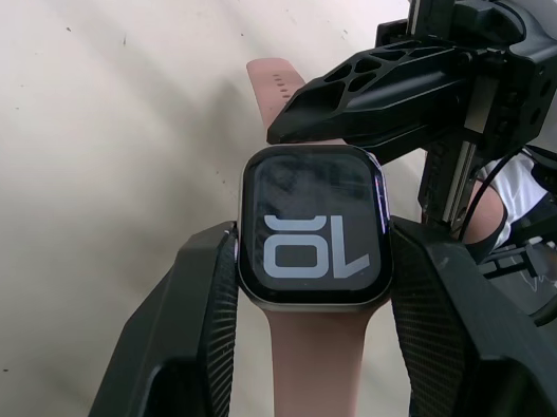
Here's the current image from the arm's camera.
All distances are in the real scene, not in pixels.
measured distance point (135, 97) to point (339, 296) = 0.14 m
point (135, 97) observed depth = 0.18 m
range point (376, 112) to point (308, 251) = 0.04 m
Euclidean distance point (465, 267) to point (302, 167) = 0.04 m
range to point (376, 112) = 0.11 m
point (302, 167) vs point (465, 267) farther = point (302, 167)
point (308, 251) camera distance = 0.09 m
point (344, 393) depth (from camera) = 0.10 m
